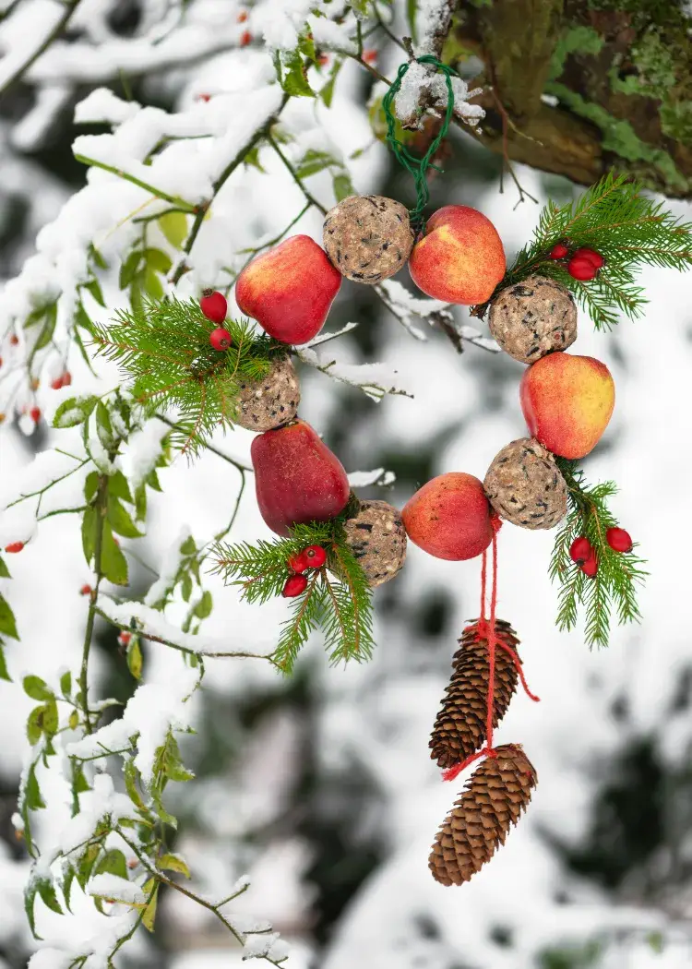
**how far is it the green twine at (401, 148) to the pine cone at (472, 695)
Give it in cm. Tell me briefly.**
About 38.6 cm apart.

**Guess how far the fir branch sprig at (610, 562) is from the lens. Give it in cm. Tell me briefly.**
Looks like 90.8 cm.

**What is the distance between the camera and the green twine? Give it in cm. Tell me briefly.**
The green twine sits about 91.1 cm away.

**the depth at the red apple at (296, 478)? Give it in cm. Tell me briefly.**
The depth is 90.9 cm.

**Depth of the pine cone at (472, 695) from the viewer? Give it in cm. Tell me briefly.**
About 97.7 cm.

